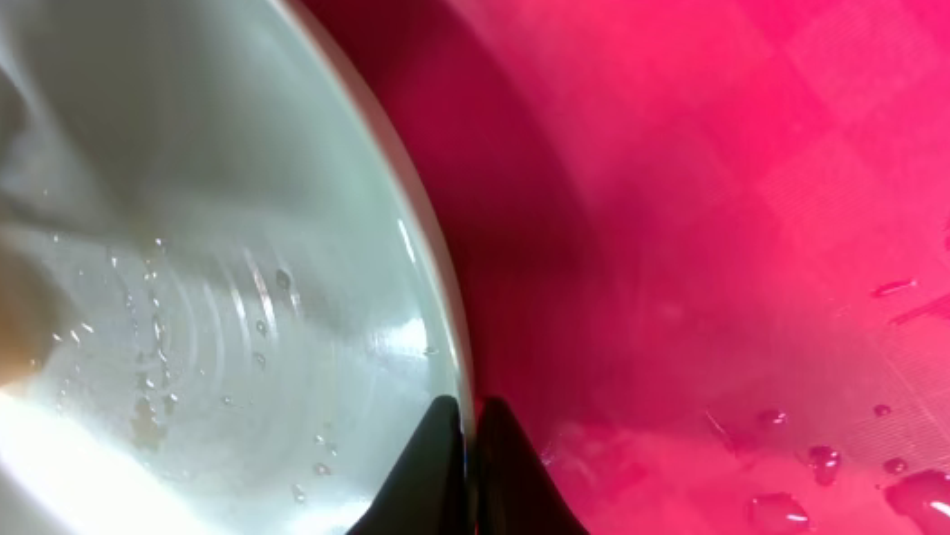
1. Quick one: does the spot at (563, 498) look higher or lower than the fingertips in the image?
lower
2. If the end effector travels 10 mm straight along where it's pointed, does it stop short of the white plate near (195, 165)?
yes
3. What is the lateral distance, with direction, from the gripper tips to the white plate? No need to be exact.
50 mm left
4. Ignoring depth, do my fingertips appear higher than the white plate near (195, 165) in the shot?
no
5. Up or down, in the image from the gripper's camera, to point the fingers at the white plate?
up
